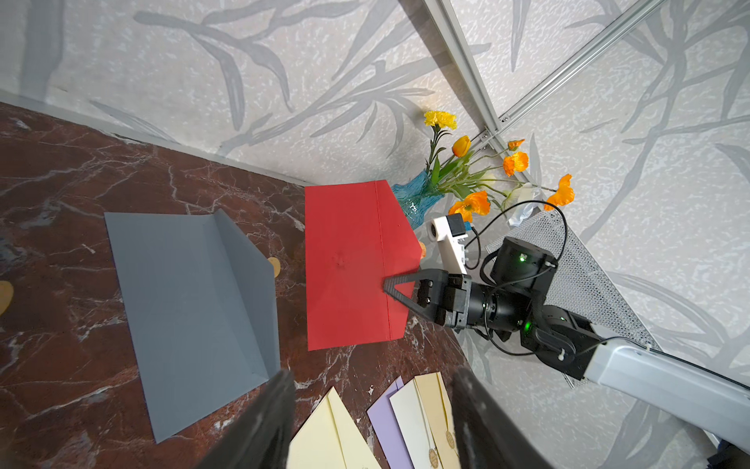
Prompt: Which is the closer one to the gripper tips, the red envelope at 360,240 or the paper at 193,272?
Response: the red envelope

Prompt: the move, not forward, that aims the claw at the cream envelope at 412,421 (cm)? Roughly is fine.
Response: 7 centimeters to the right, 38 centimeters down

Prompt: What forward advance puts the fingertips level with the cream envelope at 412,421 (cm)? Roughly is fine.
Response: 20 centimeters

